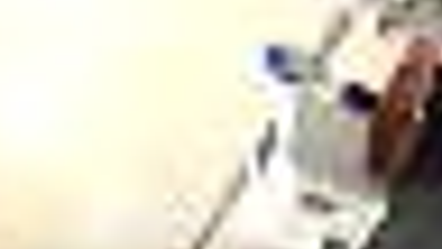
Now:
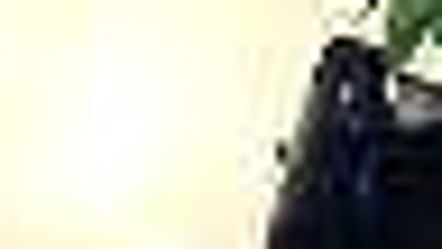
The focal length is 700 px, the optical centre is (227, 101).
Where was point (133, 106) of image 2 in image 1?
[107, 16]
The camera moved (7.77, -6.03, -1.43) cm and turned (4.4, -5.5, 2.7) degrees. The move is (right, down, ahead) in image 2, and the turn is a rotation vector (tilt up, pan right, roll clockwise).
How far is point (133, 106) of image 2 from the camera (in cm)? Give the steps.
Same point in image 1: (107, 16)
Lens distortion: small
Without the rotation = (107, 16) rotated by (-4.4, 5.5, -2.7) degrees = (173, 75)
Parallax in x = 173 - 133 = 40 px
Pixels from centre = 173 - 227 = -54 px
Depth = (focal length * move right - pixels from centre * move ahead) / parallax = (700 * 7.77 - (-54) * (-1.43)) / 40 = (5439 - 77.22) / 40 = 5361.78 / 40 = 134.0 cm
